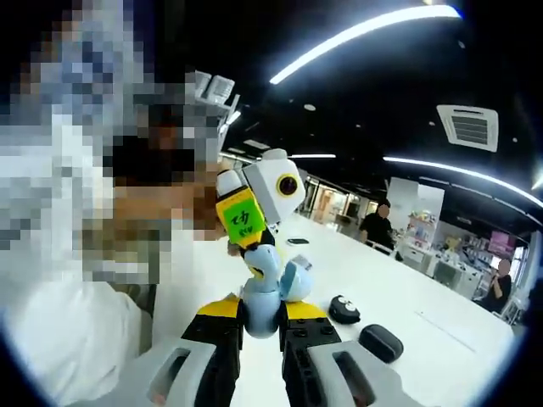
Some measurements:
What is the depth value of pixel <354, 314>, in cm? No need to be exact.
About 26 centimeters.
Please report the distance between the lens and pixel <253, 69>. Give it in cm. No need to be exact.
About 218 centimeters.
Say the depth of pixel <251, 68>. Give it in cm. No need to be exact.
About 214 centimeters.
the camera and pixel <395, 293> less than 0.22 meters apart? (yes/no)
No.
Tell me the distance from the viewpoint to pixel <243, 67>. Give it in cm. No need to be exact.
About 214 centimeters.
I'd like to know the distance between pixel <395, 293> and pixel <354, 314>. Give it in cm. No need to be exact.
About 31 centimeters.
